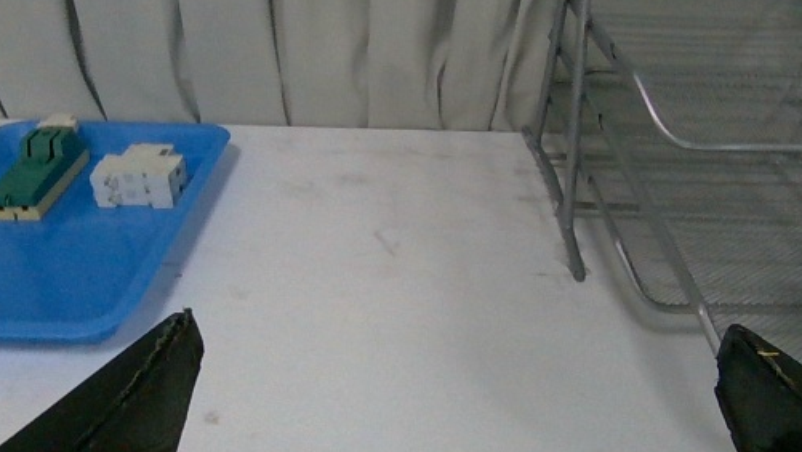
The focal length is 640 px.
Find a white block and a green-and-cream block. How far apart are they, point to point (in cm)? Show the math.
White block: at (140, 177), depth ≈ 59.3 cm
Green-and-cream block: at (37, 170), depth ≈ 60.5 cm
Difference across the image ≈ 10.3 cm
Depth difference = 60.5 - 59.3 = 1.2 cm
Straight-line distance = √(difference across the image² + depth difference²) = √(10.3² + 1.2²) = 10.4 cm
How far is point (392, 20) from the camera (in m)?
0.668
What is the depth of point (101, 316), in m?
0.479
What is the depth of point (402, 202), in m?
0.624
